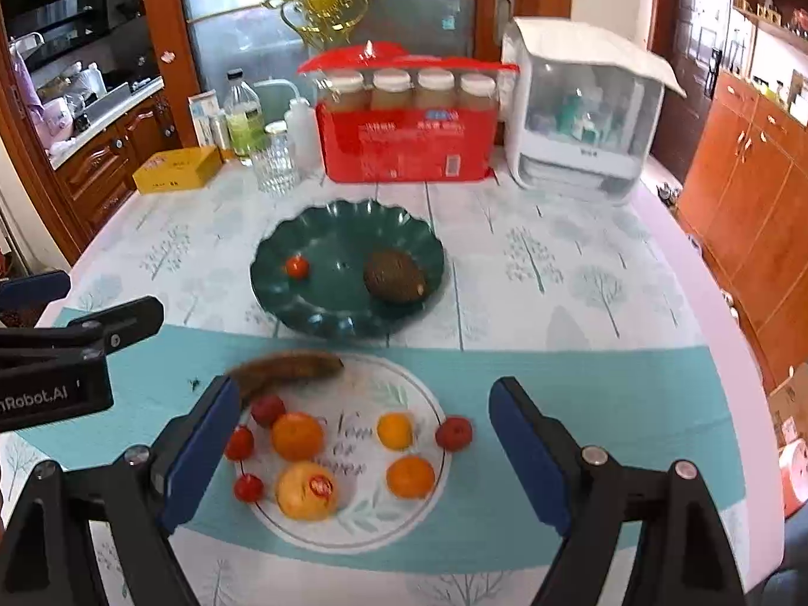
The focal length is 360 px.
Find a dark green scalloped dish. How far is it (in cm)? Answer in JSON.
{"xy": [346, 230], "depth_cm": 50.8}
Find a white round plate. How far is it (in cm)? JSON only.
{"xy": [393, 515], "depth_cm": 26.1}
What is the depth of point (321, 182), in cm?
62.4
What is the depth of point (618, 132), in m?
0.45
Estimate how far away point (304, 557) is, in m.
0.24
